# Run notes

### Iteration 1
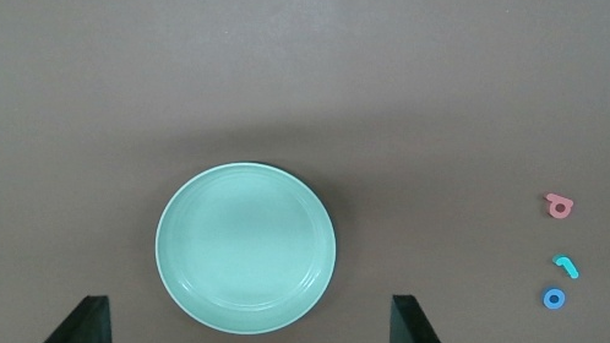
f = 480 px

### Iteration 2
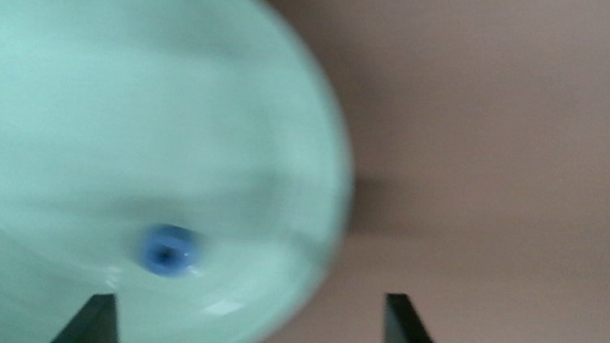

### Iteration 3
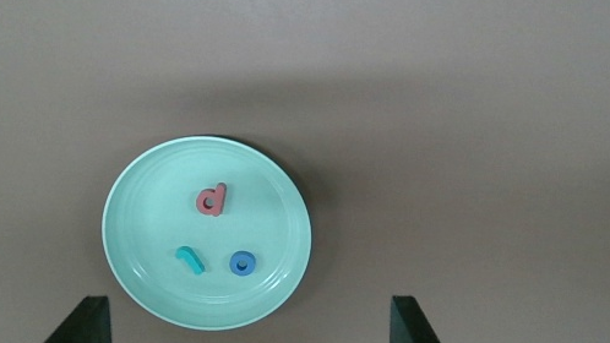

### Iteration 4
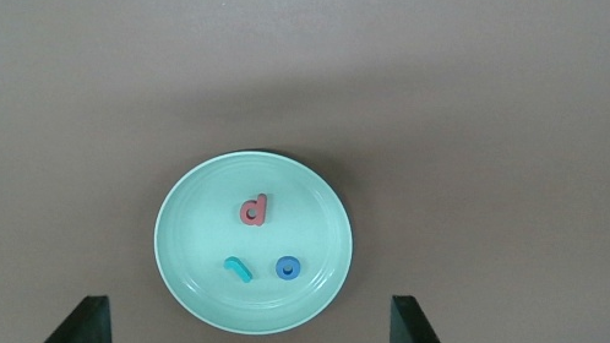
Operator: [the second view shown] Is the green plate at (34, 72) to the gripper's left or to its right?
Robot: Left
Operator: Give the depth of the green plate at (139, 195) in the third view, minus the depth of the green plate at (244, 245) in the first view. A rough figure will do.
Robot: -8 cm
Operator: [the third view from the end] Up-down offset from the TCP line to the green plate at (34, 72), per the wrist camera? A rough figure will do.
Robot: 8 cm up
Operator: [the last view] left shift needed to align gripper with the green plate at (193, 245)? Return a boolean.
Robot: True
